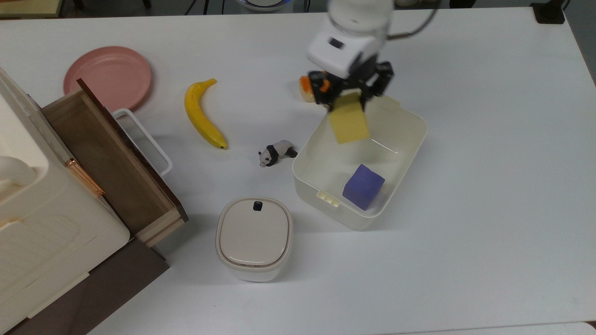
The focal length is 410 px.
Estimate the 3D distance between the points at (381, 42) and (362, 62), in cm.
4.1
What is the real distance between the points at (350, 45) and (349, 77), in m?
0.09
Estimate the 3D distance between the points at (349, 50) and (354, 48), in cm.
0.6
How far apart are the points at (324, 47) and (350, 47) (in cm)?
3.6
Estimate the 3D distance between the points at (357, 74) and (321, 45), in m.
0.10
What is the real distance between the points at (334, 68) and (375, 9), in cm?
9.1
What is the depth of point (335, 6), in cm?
54.8
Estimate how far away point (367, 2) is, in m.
0.51
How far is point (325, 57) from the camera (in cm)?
55.7
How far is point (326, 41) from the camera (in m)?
0.56
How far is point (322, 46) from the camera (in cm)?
56.1
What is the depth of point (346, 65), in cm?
55.1
